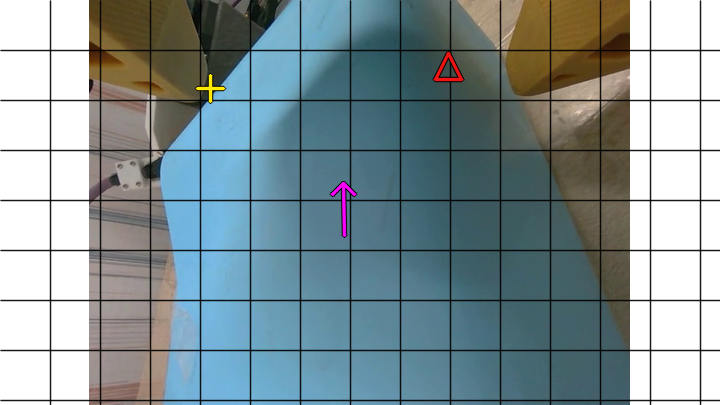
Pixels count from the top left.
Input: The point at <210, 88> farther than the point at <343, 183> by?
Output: Roughly 11.7 centimetres
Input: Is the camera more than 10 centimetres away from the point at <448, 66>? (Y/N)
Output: N
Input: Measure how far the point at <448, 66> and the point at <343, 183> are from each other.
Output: Roughly 3.7 centimetres
